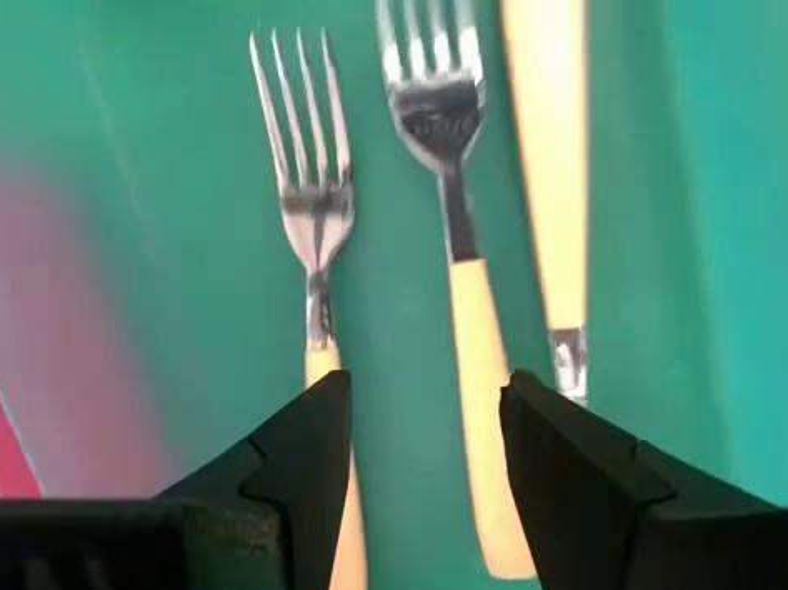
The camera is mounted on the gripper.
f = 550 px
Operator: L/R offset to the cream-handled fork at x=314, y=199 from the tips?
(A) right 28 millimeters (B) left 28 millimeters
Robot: (B)
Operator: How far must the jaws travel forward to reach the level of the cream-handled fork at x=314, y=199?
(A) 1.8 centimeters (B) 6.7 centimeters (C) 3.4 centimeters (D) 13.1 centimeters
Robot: (B)
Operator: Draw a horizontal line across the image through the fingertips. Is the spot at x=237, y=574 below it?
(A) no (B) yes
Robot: (B)
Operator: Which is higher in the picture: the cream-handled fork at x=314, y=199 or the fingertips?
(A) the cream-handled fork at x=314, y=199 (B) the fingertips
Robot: (A)
